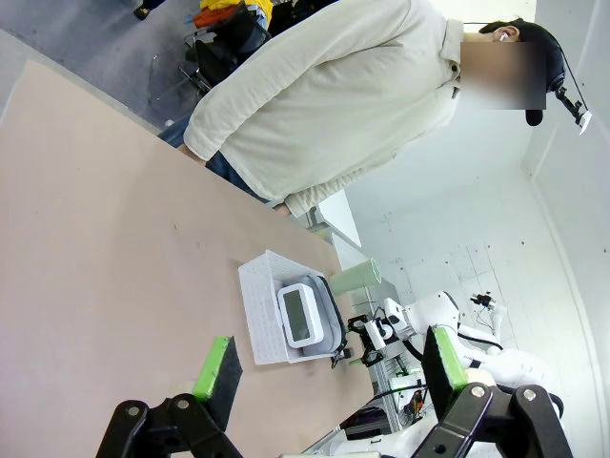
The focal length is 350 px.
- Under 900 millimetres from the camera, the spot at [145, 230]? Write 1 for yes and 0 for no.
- 1
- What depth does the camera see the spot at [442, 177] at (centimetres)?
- 367.3 centimetres.
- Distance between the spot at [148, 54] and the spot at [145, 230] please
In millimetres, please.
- 2322 millimetres.
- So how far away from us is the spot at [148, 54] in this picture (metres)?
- 2.139 metres.
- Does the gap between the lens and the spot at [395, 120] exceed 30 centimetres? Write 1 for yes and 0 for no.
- 1
